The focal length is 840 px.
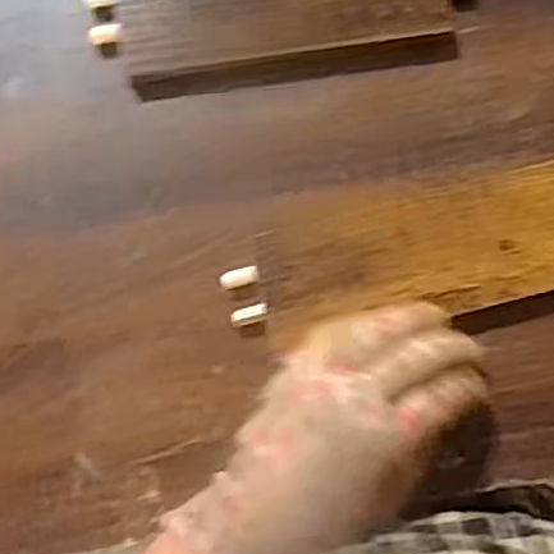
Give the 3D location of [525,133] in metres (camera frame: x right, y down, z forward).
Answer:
(0.135, -0.078, 0.450)

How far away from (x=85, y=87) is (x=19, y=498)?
0.707 feet

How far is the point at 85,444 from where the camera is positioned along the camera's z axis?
0.437 m

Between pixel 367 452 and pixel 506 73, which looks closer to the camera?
pixel 367 452

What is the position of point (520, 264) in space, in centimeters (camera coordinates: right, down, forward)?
(12.5, -0.7, 43.1)

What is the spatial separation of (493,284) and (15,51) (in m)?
0.283

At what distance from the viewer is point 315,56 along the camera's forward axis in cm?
44.6

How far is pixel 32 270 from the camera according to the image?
0.441 metres

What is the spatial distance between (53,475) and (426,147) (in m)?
0.257

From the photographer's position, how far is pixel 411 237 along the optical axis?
433 mm

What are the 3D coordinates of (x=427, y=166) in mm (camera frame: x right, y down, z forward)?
(80, -59, 442)

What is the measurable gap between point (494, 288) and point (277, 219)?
0.117m

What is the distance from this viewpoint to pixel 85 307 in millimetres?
438

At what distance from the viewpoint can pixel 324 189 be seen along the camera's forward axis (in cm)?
43.6

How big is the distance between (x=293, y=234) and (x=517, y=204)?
0.117 metres

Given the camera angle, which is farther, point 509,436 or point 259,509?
point 509,436

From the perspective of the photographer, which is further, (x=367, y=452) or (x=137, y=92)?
(x=137, y=92)

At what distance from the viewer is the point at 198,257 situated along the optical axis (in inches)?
17.14

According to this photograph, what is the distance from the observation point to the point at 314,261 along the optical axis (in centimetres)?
43.0

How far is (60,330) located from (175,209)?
0.086m

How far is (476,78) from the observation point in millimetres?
450
